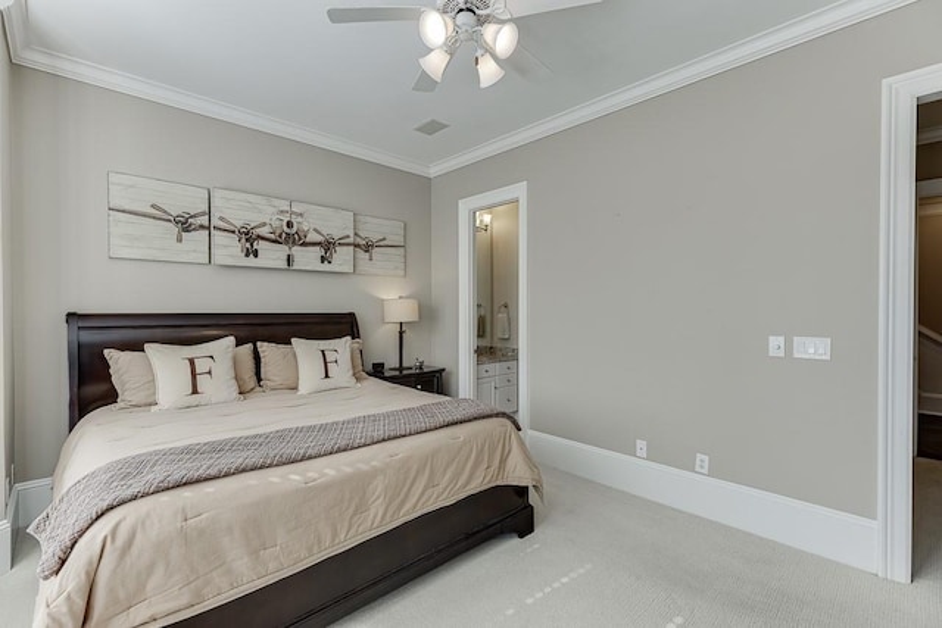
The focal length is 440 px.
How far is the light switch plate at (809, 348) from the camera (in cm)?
244.7
